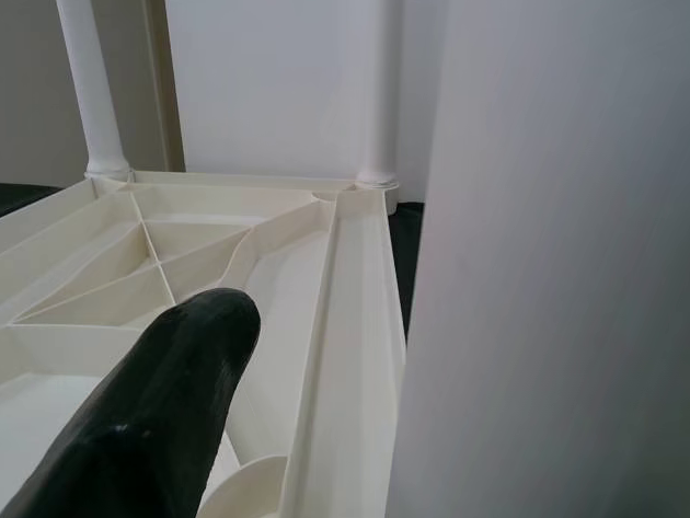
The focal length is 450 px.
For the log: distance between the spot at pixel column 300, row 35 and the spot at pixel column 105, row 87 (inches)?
8.5

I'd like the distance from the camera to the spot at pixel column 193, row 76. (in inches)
19.8

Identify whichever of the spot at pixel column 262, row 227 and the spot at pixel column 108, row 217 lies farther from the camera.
spot at pixel column 108, row 217

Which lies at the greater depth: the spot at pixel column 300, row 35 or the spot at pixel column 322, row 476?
spot at pixel column 300, row 35

